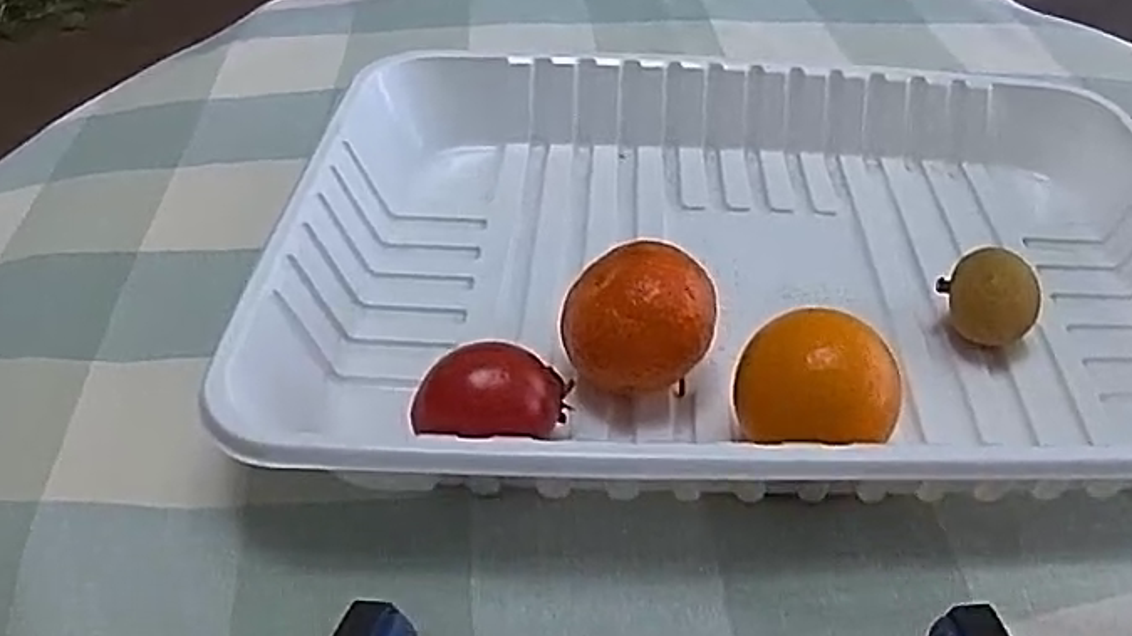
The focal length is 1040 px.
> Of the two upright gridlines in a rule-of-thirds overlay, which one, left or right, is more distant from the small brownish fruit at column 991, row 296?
Left
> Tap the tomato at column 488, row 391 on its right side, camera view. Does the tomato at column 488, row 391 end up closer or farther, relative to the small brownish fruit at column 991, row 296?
Farther
